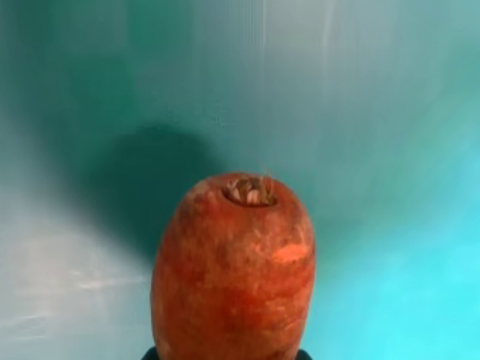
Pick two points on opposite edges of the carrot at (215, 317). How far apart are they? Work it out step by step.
Actual span ≈ 2.4 cm
Endpoints: (153, 317), (305, 317)
Apparent span = 305 - 153 = 152 px
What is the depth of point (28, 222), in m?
0.094
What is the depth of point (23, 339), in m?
0.107
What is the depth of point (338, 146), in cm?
9.7
